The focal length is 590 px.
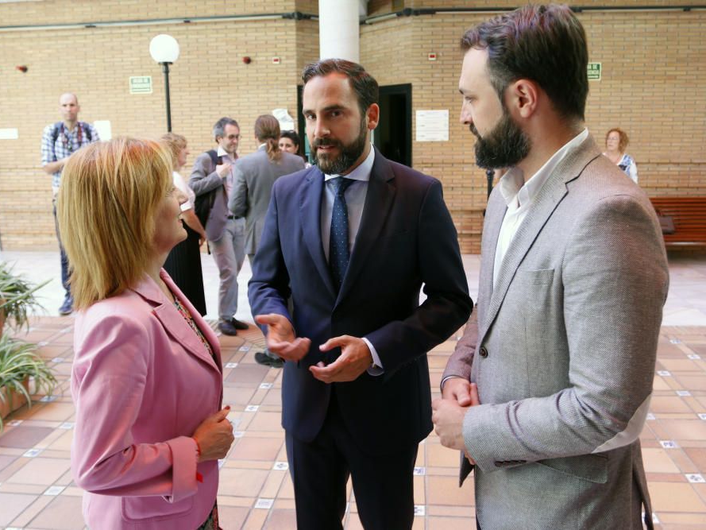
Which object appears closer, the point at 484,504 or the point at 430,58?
the point at 484,504

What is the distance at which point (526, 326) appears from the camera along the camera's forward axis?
1200 mm

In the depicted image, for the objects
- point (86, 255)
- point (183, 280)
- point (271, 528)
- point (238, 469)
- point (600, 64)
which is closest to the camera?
point (86, 255)

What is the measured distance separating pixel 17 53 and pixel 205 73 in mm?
3350

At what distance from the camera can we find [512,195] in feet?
4.55

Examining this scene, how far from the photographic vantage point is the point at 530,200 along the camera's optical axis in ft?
4.16

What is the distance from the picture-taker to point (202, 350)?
4.94 feet

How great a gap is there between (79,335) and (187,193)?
3911 millimetres

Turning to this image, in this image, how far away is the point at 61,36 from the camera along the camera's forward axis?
1032 cm

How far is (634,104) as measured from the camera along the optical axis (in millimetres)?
9457

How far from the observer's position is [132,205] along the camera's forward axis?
1.38m

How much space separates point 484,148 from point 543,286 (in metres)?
0.33

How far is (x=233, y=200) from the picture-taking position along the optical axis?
17.2 ft

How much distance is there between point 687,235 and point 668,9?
353 cm

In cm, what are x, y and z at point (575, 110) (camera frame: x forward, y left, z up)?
(121, -46, 32)

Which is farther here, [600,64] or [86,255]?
[600,64]

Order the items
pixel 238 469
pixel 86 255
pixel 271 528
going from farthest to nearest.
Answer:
pixel 238 469 > pixel 271 528 > pixel 86 255

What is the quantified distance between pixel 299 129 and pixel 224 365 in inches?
250

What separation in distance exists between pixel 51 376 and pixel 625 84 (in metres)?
9.05

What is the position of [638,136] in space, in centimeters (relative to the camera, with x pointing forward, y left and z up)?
(952, -461, 208)

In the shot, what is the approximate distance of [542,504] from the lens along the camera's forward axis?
4.12ft

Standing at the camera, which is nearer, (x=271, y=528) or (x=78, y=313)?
(x=78, y=313)

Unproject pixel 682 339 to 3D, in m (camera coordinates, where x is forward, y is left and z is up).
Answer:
(5.50, -3.08, -0.70)
